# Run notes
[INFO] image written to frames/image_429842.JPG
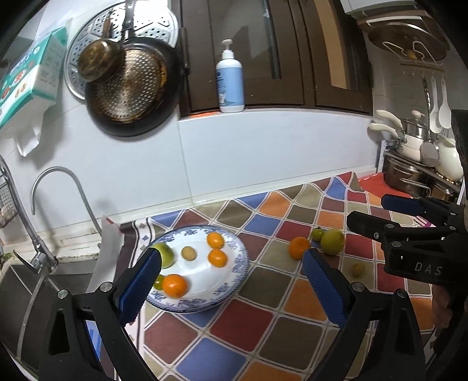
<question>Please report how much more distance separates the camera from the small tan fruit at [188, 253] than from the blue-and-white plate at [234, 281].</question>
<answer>The small tan fruit at [188, 253] is farther by 5.3 cm.</answer>
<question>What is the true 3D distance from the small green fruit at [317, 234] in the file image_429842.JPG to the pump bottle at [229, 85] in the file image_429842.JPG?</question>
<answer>Around 36.7 cm.</answer>
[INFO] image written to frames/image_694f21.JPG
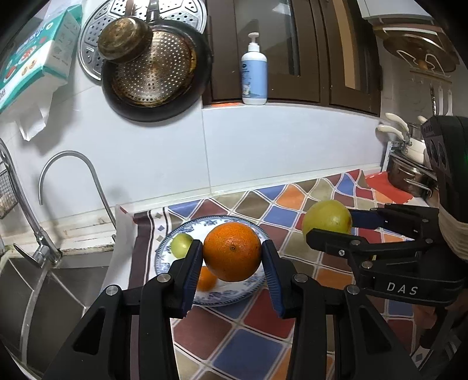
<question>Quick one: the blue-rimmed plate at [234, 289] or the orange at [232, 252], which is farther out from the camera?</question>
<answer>Probably the blue-rimmed plate.</answer>
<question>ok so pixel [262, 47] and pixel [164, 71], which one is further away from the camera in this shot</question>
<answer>Pixel [262, 47] sits farther back.</answer>
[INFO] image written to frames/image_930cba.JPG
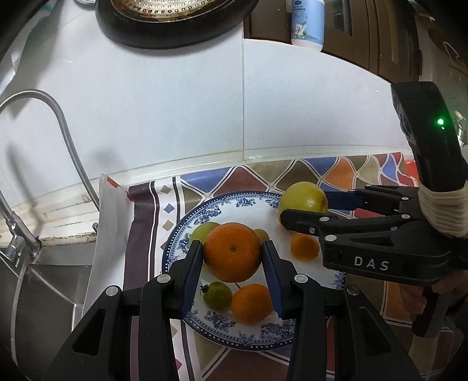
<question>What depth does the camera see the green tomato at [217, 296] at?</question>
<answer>14.8 cm or so.</answer>
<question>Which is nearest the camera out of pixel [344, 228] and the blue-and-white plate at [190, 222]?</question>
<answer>It's pixel [344, 228].</answer>
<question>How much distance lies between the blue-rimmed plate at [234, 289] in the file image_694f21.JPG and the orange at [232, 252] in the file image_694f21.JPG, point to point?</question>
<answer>That's roughly 17.7 cm.</answer>
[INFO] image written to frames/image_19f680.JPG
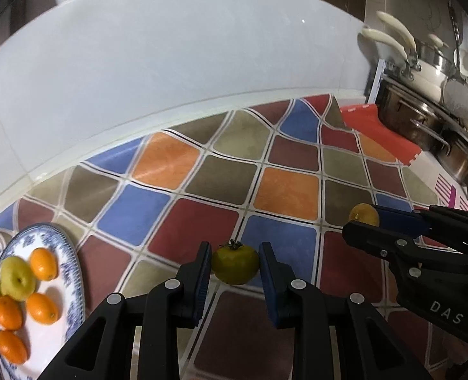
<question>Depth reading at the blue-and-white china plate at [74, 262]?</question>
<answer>The blue-and-white china plate at [74, 262] sits about 12.9 cm away.</answer>
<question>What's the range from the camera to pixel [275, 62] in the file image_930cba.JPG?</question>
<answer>Maybe 20.5 cm.</answer>
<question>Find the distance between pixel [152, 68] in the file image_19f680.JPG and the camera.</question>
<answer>It's roughly 18.3 cm from the lens.</answer>
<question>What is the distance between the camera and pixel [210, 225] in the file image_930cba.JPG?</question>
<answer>I'd estimate 18.8 cm.</answer>
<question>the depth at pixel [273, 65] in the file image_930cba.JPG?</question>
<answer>I'd say 20.8 cm.</answer>
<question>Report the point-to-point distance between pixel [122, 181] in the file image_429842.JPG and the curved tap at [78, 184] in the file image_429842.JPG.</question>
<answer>approx 12.0 cm</answer>
